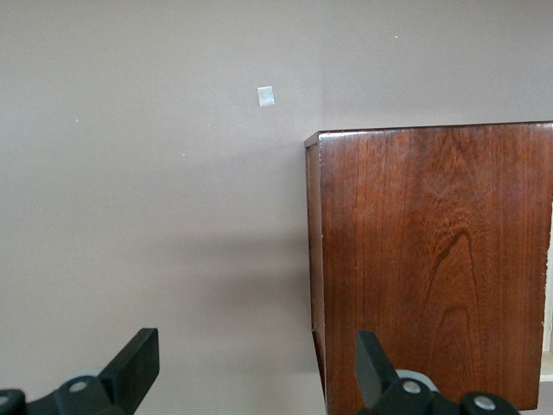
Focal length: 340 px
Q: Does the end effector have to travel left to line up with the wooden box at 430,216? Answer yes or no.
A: no
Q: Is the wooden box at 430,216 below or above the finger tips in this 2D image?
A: above
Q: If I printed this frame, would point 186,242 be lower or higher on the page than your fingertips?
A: higher
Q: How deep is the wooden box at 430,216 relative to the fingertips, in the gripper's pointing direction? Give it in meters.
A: 0.203
